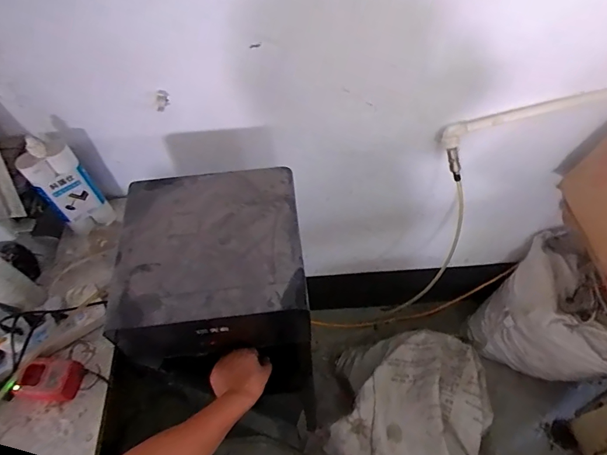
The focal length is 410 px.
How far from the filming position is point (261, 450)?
1.43 m

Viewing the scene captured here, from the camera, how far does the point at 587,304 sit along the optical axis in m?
1.12

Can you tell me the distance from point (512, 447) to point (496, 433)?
2.53 inches

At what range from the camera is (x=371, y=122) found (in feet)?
2.96

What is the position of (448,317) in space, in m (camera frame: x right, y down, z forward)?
(0.571, 0.354, 1.621)

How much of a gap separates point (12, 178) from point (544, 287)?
1.44 metres

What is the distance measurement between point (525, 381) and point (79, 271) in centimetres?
143.4

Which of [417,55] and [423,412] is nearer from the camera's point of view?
[417,55]

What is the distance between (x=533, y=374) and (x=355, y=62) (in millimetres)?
1166

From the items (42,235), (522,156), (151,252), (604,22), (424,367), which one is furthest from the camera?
(424,367)

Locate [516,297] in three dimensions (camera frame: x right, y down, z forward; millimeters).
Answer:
(698, 227, 1349)

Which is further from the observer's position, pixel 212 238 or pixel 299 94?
pixel 299 94

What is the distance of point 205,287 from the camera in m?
0.63

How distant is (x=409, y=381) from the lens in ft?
4.38

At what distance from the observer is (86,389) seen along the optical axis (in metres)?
0.76

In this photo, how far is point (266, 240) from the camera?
674 mm

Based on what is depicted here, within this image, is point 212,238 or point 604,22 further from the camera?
point 604,22

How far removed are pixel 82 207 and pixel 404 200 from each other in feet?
2.60

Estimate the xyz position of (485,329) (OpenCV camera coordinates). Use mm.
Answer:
(638, 358, 1445)

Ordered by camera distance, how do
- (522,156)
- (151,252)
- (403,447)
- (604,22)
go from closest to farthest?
(151,252) → (604,22) → (522,156) → (403,447)

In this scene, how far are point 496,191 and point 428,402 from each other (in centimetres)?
66.4

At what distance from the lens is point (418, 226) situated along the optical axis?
123.3cm

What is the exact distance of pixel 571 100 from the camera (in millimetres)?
873
